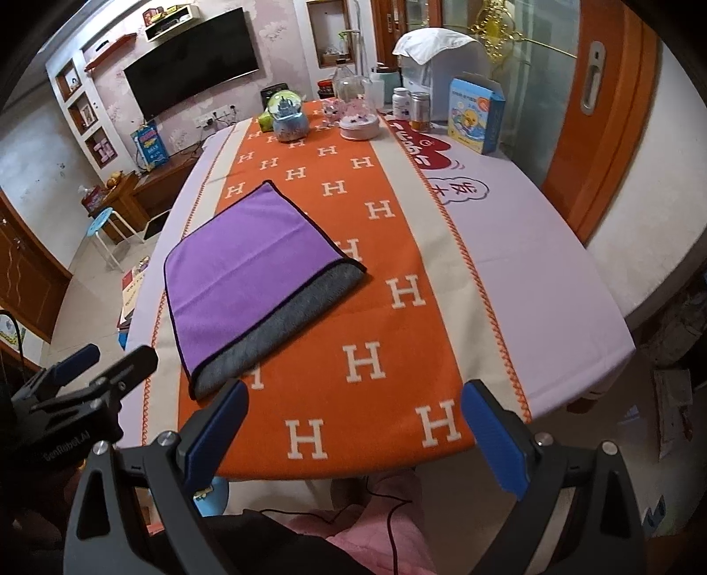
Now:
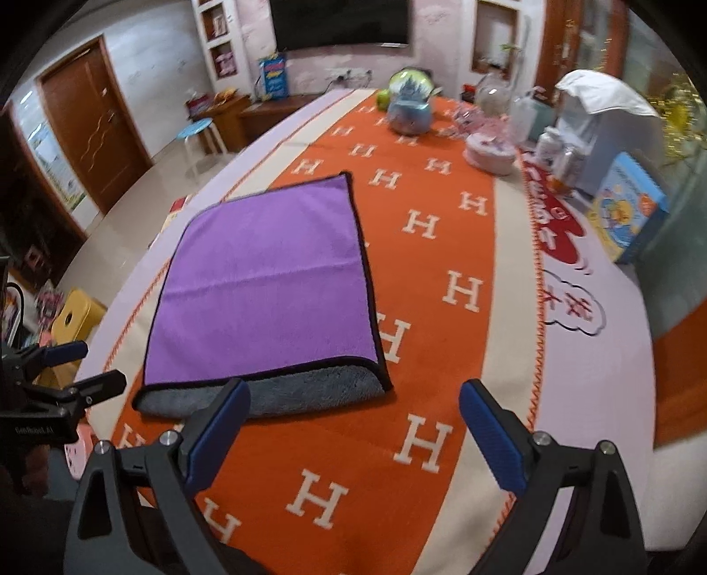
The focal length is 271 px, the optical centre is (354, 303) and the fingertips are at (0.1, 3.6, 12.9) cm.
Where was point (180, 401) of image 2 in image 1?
[230, 360]
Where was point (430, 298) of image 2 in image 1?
[362, 221]
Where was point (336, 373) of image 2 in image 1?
[329, 276]
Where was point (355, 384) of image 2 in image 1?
[344, 276]
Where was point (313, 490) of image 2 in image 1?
[357, 356]
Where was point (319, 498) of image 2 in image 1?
[364, 359]
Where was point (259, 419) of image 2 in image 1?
[295, 334]
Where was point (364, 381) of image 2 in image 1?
[348, 272]
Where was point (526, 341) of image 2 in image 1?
[434, 217]
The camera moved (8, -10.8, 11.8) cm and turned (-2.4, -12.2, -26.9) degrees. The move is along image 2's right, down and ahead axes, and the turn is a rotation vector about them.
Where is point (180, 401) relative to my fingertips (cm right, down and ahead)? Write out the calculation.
Same point in image 1: (230, 360)
Lens distortion: too large to triangulate
Depth by eye ≈ 22.6 cm
Right of the camera ≈ -18.2 cm
Down from the camera ≈ 10.2 cm
From the fingertips = (right, down, depth) − fingertips = (-18.2, 10.2, 22.6) − (0.1, 3.6, 12.9) = (-18.3, 6.6, 9.7) cm
Between the fingers? no
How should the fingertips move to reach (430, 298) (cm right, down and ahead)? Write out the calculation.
Same point in image 1: (362, 221)
Lens distortion: too large to triangulate
Depth by eye ≈ 29.3 cm
Right of the camera ≈ 8.4 cm
Down from the camera ≈ -0.6 cm
From the fingertips = (right, down, depth) − fingertips = (8.4, -0.6, 29.3) − (0.1, 3.6, 12.9) = (8.3, -4.2, 16.4) cm
Between the fingers? no
